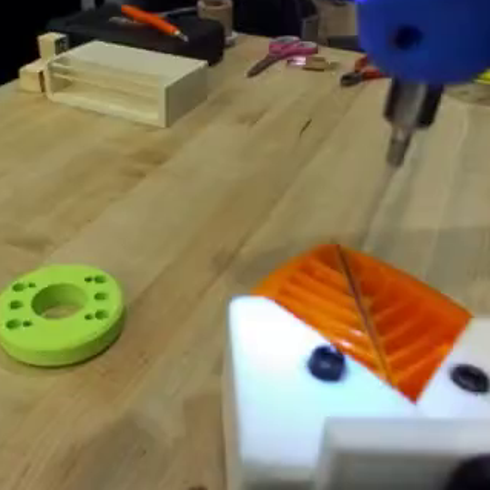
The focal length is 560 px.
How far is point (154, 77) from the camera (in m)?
0.68
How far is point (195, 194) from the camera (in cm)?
55.2
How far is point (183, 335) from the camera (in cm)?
39.1
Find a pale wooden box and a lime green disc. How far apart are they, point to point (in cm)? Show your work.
Pale wooden box: at (140, 85), depth ≈ 68.3 cm
Lime green disc: at (59, 311), depth ≈ 40.4 cm
Gap in the image plane ≈ 23.2 cm
Depth gap = 68.3 - 40.4 = 27.9 cm
Distance = √(gap in the image plane² + depth gap²) = √(23.2² + 27.9²) = 36.3 cm
